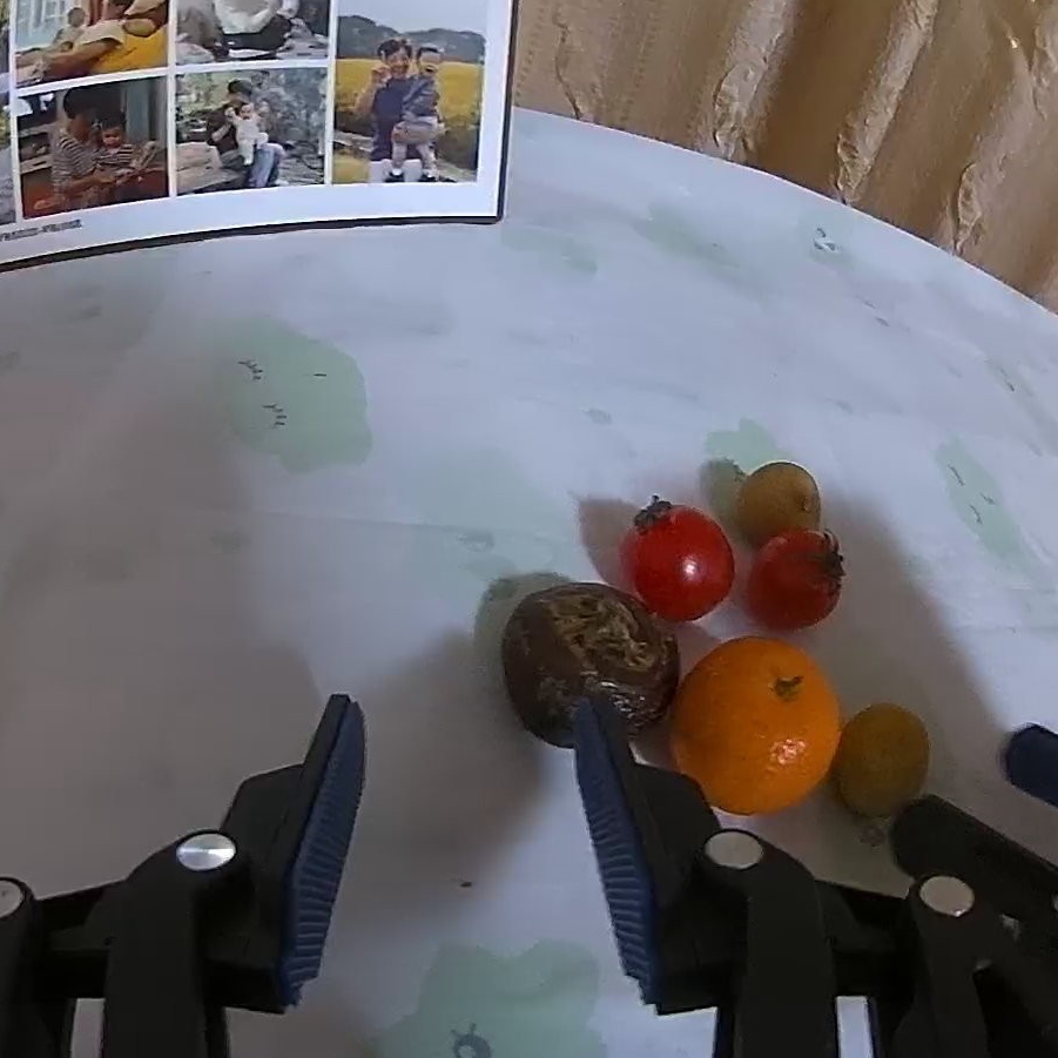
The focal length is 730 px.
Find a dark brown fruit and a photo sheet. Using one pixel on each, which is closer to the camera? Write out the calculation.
Dark brown fruit: at (578, 637), depth ≈ 14.8 cm
Photo sheet: at (134, 80), depth ≈ 21.8 cm
Comparison: 14.8 < 21.8
Closer to the camera: dark brown fruit
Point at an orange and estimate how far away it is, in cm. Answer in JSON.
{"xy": [754, 716], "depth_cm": 13.0}
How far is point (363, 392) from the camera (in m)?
0.219
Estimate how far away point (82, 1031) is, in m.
0.086
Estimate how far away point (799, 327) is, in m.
0.307
